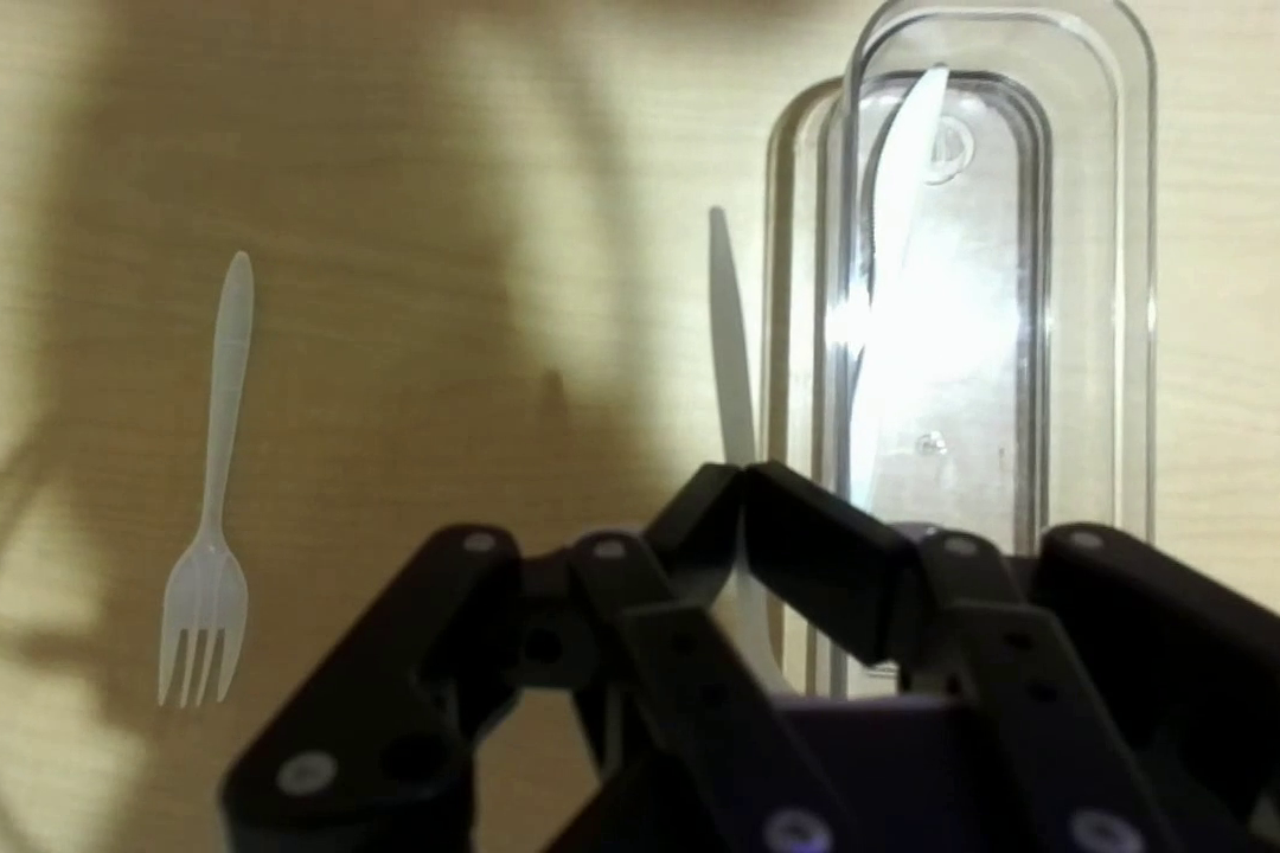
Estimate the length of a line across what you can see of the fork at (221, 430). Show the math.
Real size: about 15.2 cm
Opposite edges: (195, 706), (238, 252)
Size in pixels = sqrt((238 - 195)^2 + (706 - 252)^2) = 456 px
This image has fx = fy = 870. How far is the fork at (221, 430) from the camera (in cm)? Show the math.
Distance from the camera = focal length * real size / size in pixels = 870 * 15.2 / 456 = 29.0 cm
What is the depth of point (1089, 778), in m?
0.07
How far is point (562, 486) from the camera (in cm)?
28.7
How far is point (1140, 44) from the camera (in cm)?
28.7
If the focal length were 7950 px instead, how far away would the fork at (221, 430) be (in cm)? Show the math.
Distance from the camera = focal length * real size / size in pixels = 7950 * 15.2 / 456 = 265.0 cm
